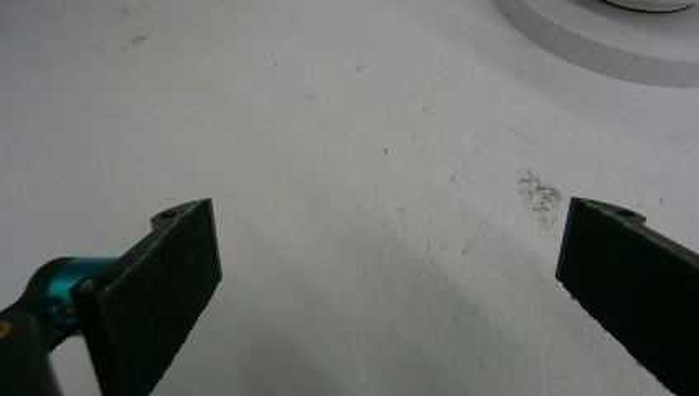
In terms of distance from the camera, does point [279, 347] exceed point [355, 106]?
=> no
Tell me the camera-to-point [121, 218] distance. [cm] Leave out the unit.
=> 14.0
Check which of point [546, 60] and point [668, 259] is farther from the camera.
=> point [546, 60]
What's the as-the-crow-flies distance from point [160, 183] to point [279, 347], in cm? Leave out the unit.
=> 8.5
